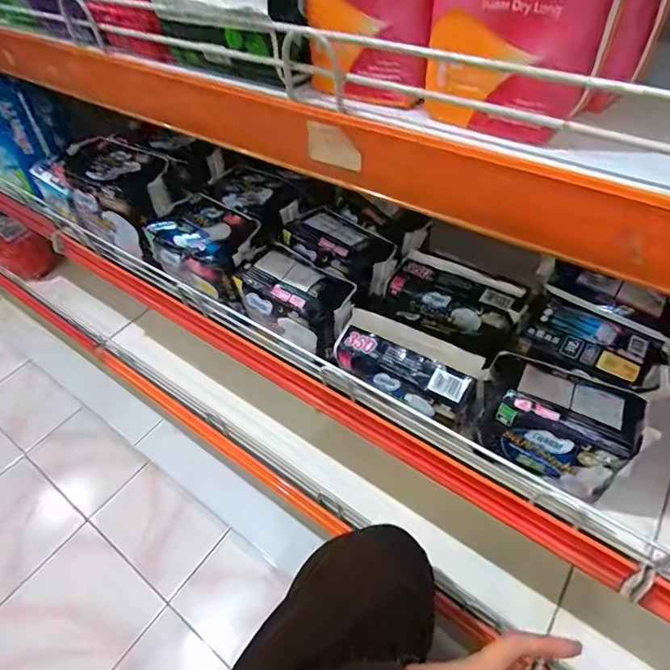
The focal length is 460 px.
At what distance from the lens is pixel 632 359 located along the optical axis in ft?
1.297

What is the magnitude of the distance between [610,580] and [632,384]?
0.567 ft

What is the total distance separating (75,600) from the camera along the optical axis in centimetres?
107.9

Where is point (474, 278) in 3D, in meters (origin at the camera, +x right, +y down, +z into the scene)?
(0.152, -0.062, 0.499)

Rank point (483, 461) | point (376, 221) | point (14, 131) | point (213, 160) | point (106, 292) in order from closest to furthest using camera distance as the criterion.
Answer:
point (483, 461)
point (376, 221)
point (213, 160)
point (14, 131)
point (106, 292)

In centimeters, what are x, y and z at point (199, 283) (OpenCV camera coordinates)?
(-16.2, -6.2, 54.8)

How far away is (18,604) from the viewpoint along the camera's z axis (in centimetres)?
103.6

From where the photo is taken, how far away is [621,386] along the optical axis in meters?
0.392

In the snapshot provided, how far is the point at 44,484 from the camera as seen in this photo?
1243 mm

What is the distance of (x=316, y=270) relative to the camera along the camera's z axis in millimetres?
478

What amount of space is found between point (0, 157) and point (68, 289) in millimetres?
355

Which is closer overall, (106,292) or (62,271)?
(62,271)

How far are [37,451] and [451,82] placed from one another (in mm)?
1400

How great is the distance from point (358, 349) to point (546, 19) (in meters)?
0.304

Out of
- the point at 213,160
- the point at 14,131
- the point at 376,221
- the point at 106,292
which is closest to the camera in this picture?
the point at 376,221

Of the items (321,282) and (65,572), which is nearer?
(321,282)

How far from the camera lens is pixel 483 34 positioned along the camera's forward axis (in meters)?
0.221

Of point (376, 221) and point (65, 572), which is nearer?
point (376, 221)

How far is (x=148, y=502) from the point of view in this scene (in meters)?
1.167

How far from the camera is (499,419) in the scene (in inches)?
15.37

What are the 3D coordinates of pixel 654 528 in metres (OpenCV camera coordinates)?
(0.272, 0.165, 0.389)

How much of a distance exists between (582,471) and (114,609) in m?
1.195

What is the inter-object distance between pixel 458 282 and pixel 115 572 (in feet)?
3.678
